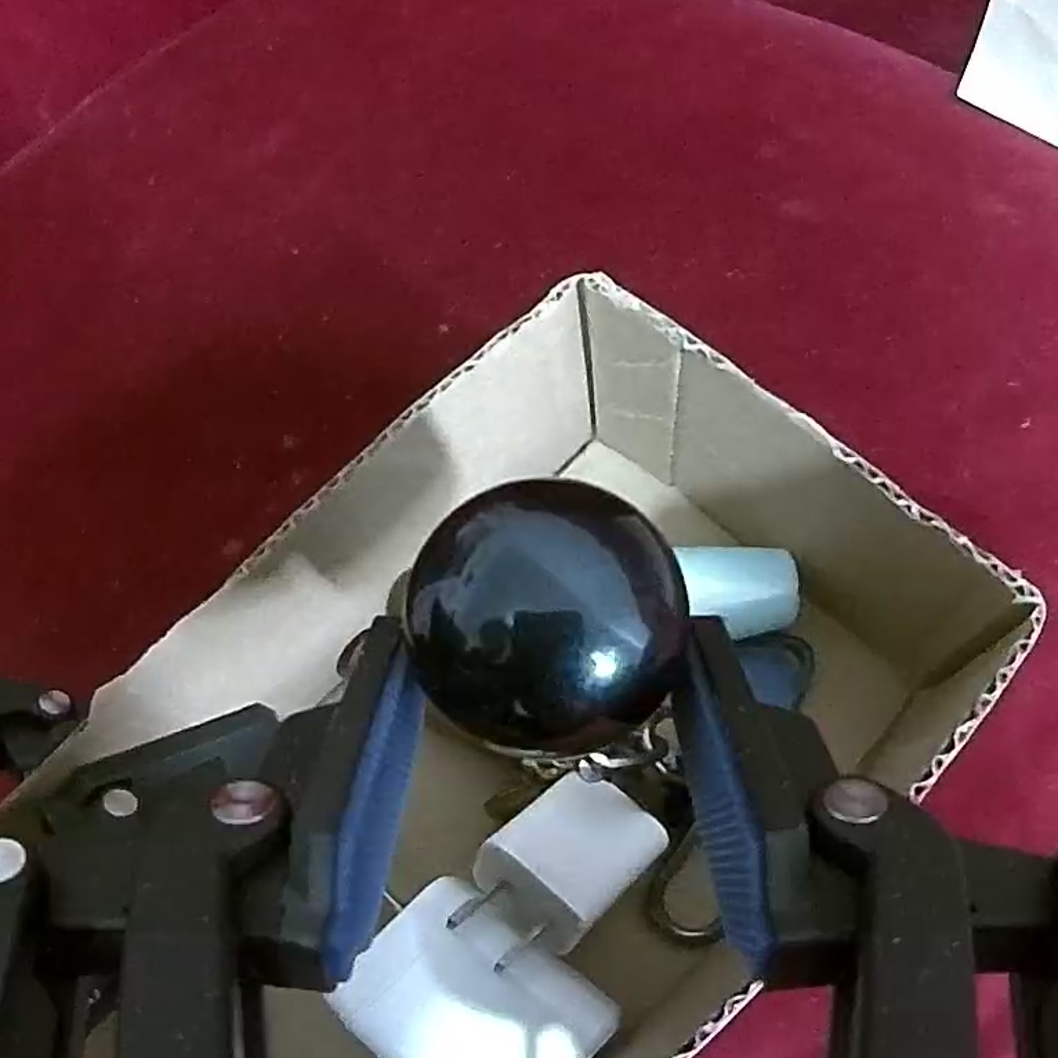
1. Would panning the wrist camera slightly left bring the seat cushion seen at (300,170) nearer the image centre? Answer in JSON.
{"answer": "yes"}
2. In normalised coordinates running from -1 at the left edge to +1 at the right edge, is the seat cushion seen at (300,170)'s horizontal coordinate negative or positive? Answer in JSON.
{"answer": "negative"}
